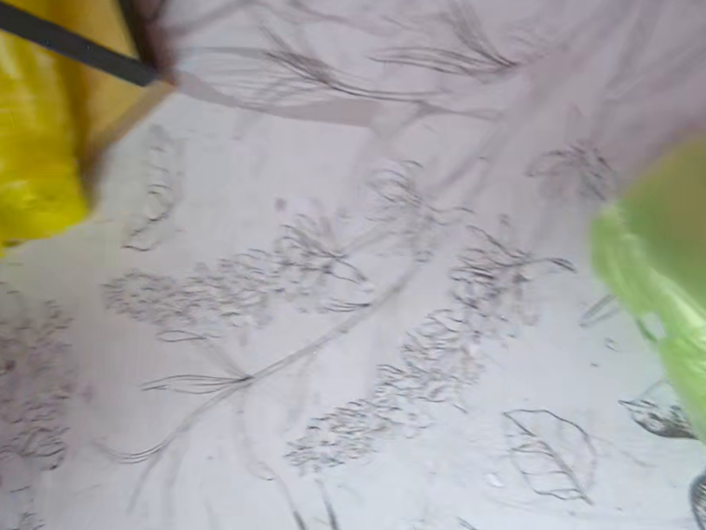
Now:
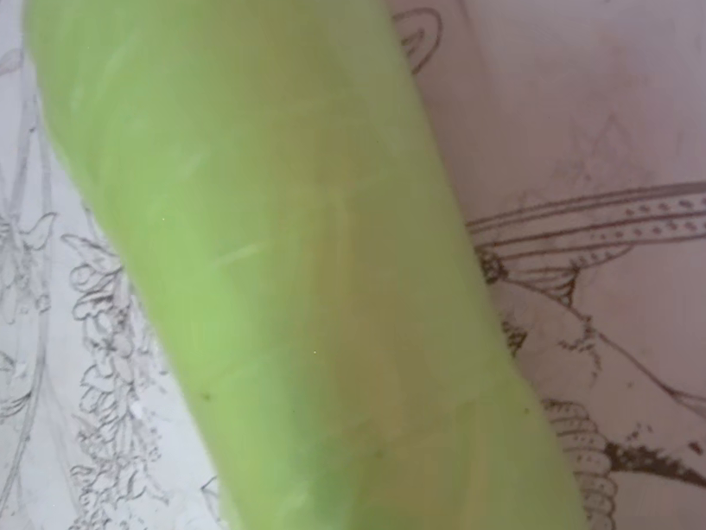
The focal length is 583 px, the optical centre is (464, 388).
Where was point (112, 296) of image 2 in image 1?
[494, 277]
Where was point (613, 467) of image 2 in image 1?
out of view
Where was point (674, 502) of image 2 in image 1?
out of view
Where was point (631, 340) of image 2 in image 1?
out of view
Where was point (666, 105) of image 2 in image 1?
out of view
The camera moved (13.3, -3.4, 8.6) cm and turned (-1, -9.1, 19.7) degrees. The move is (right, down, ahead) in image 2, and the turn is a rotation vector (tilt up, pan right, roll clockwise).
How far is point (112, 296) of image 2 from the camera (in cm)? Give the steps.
In image 1: (494, 277)
Lens distortion: small, but non-square pixels can throw off triangulation
Depth ≈ 16.2 cm
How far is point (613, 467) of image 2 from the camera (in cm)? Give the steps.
In image 1: out of view, so can't triangulate
Depth ≈ 10.7 cm
